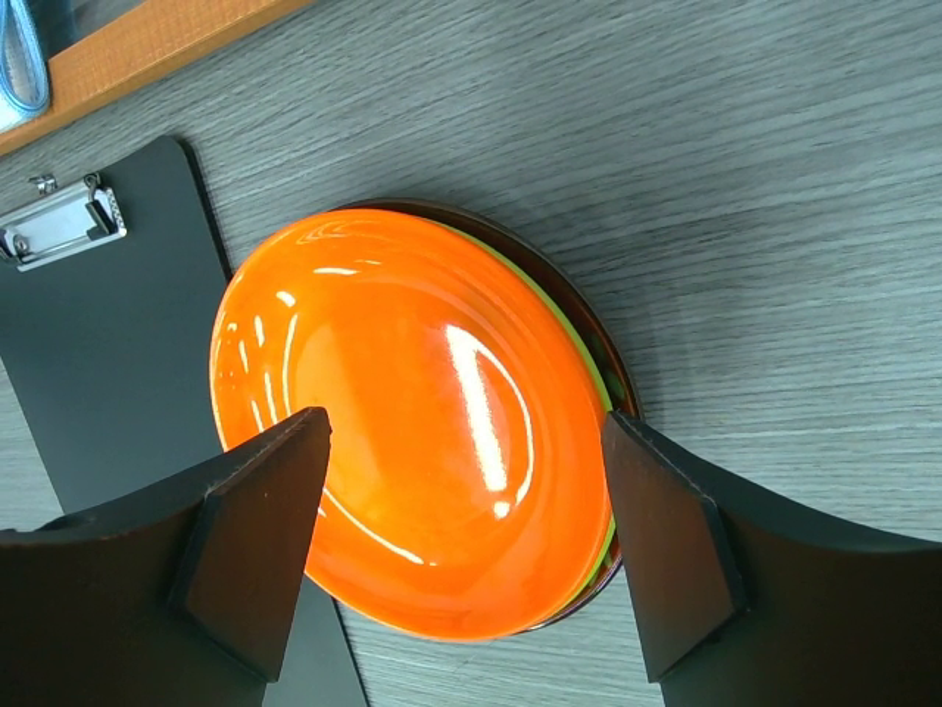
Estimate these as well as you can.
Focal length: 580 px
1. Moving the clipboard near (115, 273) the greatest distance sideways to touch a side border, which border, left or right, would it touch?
right
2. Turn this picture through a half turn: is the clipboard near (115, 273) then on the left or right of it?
right
